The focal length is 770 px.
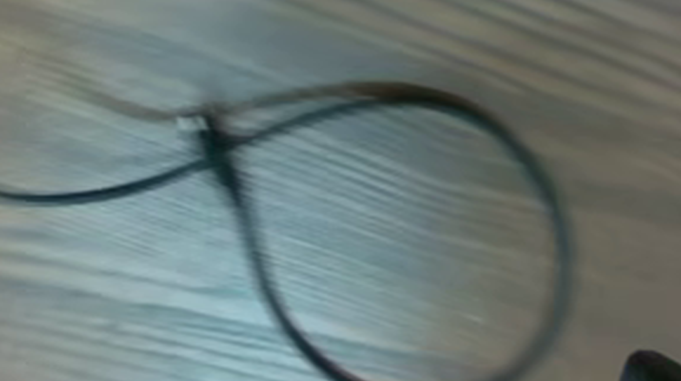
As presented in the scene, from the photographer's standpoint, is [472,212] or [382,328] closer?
[472,212]

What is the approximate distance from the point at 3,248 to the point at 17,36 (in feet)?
0.303

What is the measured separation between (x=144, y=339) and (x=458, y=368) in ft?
0.410

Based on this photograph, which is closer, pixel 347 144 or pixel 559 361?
pixel 347 144

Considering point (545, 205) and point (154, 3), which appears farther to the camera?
point (545, 205)

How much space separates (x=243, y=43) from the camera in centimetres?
25.4

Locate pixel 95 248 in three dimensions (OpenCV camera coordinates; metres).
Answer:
(-0.097, 0.023, 0.298)

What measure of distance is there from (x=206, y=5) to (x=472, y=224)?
120 mm

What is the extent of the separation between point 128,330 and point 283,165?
10.3 cm

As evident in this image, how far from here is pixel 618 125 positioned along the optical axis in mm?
258

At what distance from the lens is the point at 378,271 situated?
0.955 feet

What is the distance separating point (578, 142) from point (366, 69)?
7.3cm

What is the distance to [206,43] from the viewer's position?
0.255 metres

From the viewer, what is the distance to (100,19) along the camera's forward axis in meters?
0.254

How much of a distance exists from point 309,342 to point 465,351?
5.9 cm

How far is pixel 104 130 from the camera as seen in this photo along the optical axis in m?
0.273

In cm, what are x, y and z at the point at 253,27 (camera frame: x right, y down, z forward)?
(-2.9, -5.5, 25.1)

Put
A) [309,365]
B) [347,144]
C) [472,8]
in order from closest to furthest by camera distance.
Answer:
1. [472,8]
2. [347,144]
3. [309,365]

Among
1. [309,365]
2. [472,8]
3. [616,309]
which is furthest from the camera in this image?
[309,365]

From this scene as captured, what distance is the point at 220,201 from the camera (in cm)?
28.3

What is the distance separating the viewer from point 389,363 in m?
0.310

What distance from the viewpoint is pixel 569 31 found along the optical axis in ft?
0.804

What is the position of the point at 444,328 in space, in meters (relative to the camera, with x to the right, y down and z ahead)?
(0.037, 0.051, 0.300)
